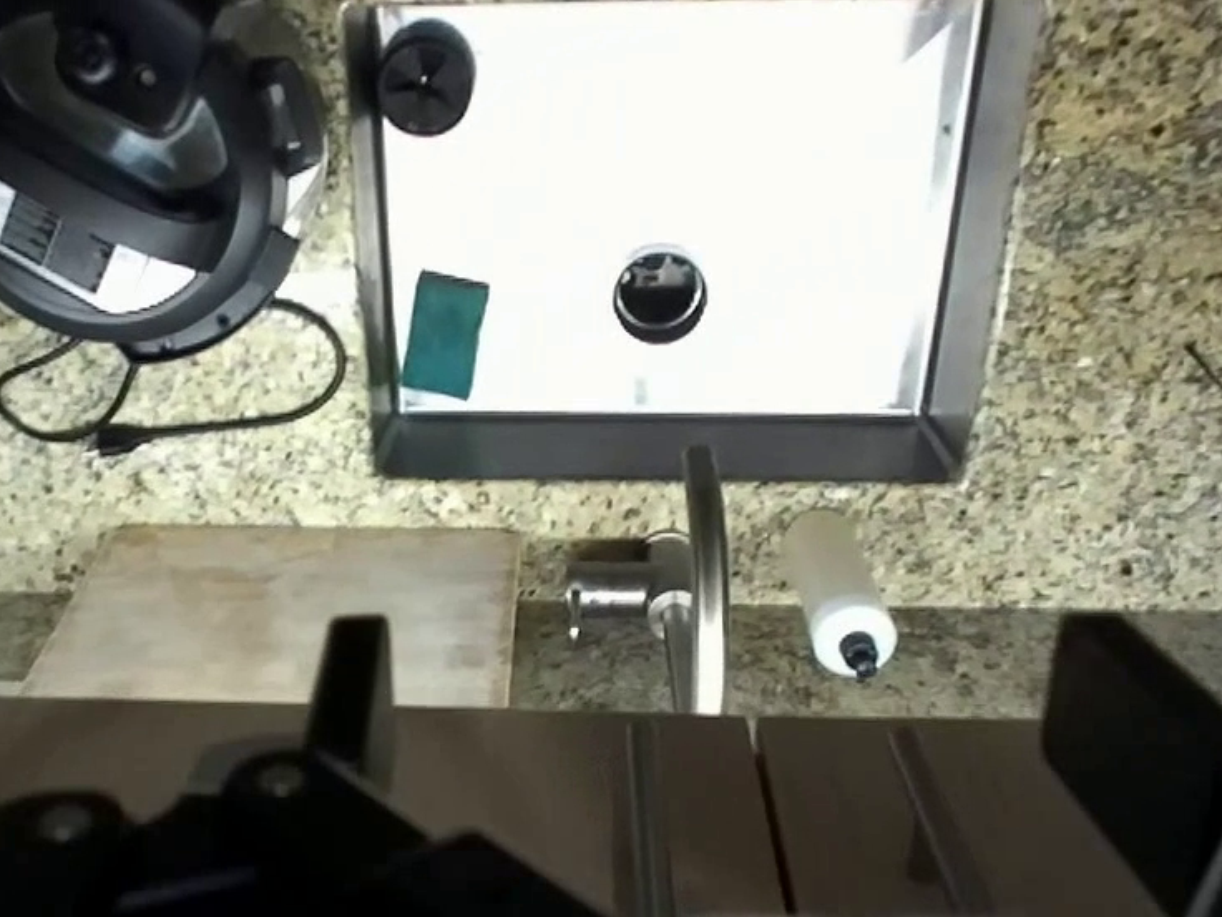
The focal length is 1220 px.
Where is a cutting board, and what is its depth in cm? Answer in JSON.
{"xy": [201, 613], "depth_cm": 100.0}
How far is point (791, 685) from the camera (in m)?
0.999
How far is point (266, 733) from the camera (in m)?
0.455
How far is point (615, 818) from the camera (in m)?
0.415
